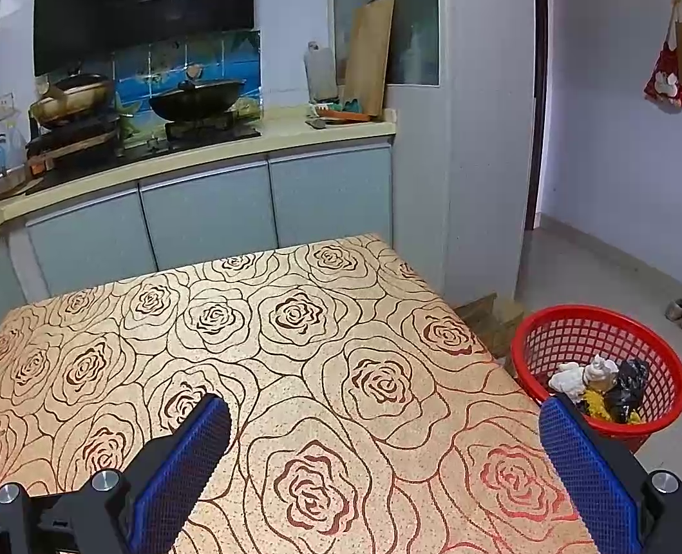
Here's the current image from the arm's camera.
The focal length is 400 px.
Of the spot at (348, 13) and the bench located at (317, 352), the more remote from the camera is the spot at (348, 13).
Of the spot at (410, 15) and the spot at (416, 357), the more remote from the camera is the spot at (410, 15).
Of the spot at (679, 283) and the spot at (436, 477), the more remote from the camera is the spot at (679, 283).
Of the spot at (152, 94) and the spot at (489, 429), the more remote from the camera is the spot at (152, 94).
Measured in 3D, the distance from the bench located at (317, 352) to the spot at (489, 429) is 18 cm.
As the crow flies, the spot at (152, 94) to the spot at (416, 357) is 145 cm.
